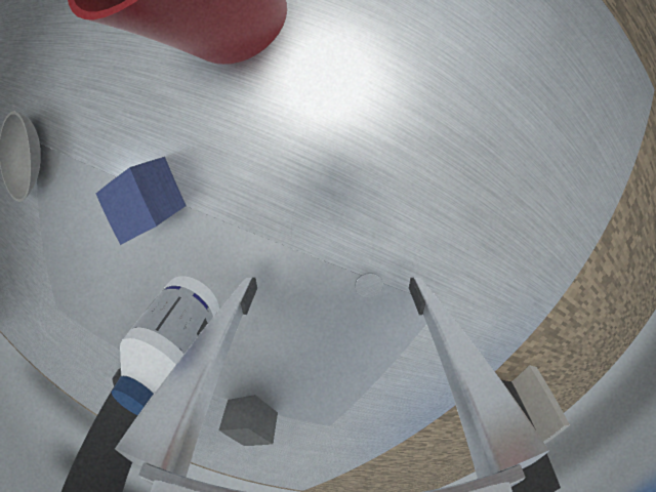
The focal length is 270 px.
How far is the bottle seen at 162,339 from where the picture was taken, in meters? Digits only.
0.145
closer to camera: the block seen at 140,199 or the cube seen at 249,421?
block
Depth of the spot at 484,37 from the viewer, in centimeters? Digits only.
12.2
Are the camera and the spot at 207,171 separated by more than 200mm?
No.
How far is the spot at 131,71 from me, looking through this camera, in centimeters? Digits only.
13.2
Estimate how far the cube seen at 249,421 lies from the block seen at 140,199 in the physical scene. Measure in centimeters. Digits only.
25.4
